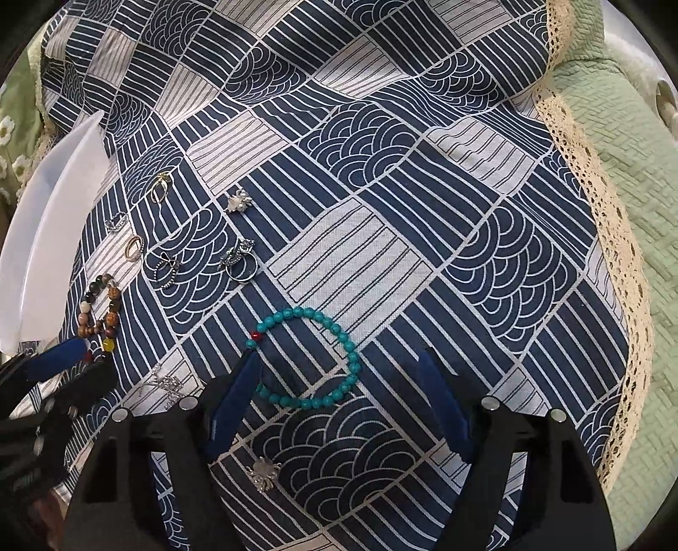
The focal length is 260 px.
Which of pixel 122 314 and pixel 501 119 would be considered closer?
pixel 122 314

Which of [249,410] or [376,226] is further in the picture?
[376,226]

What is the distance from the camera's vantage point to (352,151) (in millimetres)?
179

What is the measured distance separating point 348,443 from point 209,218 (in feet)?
0.561

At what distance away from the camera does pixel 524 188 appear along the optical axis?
14.6 cm

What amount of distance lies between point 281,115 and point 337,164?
3.37 inches

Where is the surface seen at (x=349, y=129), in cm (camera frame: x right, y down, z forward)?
(0.9, -12.2, 18.3)

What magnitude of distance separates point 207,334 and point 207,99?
0.261 meters

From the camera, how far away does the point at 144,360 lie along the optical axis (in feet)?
0.453

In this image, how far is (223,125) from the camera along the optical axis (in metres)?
0.198

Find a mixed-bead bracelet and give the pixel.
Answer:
(100, 314)

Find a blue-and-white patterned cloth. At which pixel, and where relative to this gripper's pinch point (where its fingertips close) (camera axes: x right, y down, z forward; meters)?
(382, 178), offset (0.030, -0.108, 0.040)

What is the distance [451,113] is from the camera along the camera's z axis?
18.2 cm

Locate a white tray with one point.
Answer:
[47,237]

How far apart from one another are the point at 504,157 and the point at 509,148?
0.016 metres

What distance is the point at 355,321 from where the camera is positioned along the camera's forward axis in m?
0.141

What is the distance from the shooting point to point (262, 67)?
19.4cm

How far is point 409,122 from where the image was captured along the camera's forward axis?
6.73 inches

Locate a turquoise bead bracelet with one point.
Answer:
[312, 358]

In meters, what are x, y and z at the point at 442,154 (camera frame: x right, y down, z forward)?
(0.077, -0.093, 0.163)

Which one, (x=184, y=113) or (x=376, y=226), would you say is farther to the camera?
(x=184, y=113)
